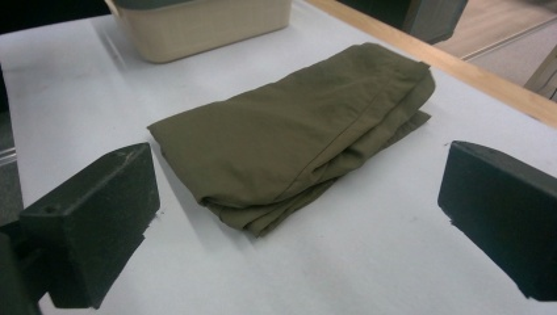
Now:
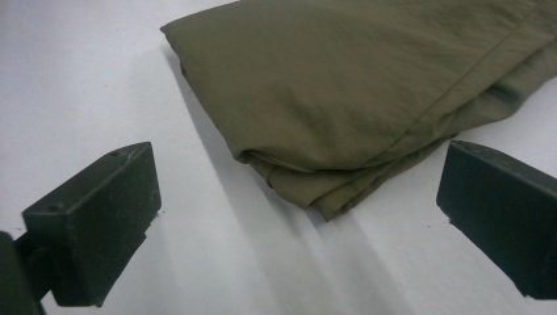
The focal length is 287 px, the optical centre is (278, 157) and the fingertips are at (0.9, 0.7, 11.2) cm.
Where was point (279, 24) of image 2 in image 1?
[223, 121]
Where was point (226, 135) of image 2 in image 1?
[192, 191]
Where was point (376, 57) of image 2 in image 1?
[281, 138]
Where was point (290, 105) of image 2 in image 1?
[230, 170]
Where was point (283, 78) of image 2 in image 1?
[225, 154]
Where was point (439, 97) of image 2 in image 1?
[312, 159]
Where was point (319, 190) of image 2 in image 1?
[250, 218]
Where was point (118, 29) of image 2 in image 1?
[115, 129]
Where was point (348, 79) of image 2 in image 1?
[264, 152]
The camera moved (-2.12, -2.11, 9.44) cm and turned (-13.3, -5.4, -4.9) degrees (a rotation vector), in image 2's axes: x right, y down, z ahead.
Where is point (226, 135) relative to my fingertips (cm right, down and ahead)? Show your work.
Match in image 1: (192, 191)
Lens distortion: small
With the camera's turn undone = (192, 191) rotated by (13.3, 5.4, 4.9) degrees = (221, 118)
Shift in y = 118 - 135 = -17 px
Pixels from centre = 118 - 157 = -39 px
Depth = (focal length * move down - pixels from centre * move ahead) / shift = (287 * (-2.11) - (-39) * 9.44) / (-17) = (-605.57 - (-368.16)) / (-17) = -237.41 / (-17) = 14.0 cm
Right of the camera = (x - centre x) * depth / focal length = (226 - 278) * 14.0 / 287 = -2.5 cm
Down from the camera = (y - centre y) * depth / focal length = (135 - 157) * 14.0 / 287 = -1.1 cm
Offset = (right, down, depth) - fingertips = (-2.5, -1.1, 14.0) - (0.9, 0.7, 11.2) = (-3.4, -1.8, 2.8) cm
Between the fingers? no
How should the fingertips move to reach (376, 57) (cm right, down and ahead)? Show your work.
Match in image 1: (281, 138)
Lens distortion: small
With the camera's turn undone = (281, 138) rotated by (13.3, 5.4, 4.9) degrees = (314, 70)
Shift in x = 314 - 376 = -62 px
Pixels from centre = 314 - 278 = 36 px
Depth = (focal length * move right - pixels from centre * move ahead) / shift = (287 * (-2.12) - 36 * 9.44) / (-62) = (-608.44 - 339.84) / (-62) = -948.28 / (-62) = 15.3 cm
Right of the camera = (x - centre x) * depth / focal length = (376 - 278) * 15.3 / 287 = 5.2 cm
Down from the camera = (y - centre y) * depth / focal length = (57 - 157) * 15.3 / 287 = -5.3 cm
Offset = (right, down, depth) - fingertips = (5.2, -5.3, 15.3) - (0.9, 0.7, 11.2) = (4.3, -6.0, 4.1) cm
Between the fingers? no
